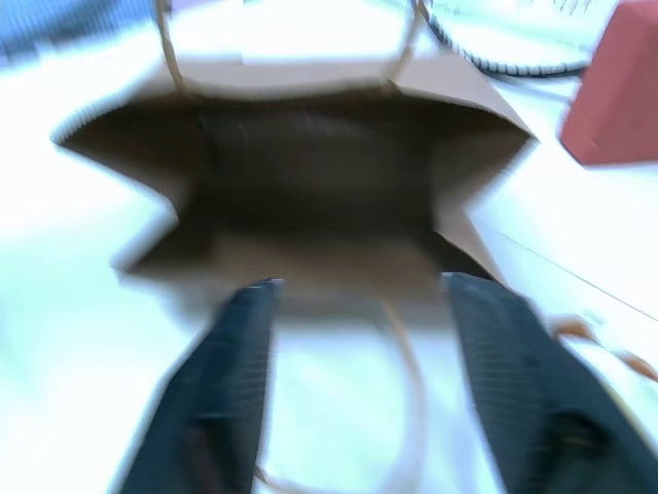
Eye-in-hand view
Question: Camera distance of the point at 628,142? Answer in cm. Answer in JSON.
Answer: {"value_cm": 30.8}

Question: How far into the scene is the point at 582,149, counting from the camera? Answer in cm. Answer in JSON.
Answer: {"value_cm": 31.5}

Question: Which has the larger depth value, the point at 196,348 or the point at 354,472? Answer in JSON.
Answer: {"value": "point at 354,472"}

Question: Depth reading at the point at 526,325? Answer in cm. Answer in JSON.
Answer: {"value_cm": 7.2}

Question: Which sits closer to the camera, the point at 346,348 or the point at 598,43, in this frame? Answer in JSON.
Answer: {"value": "point at 346,348"}

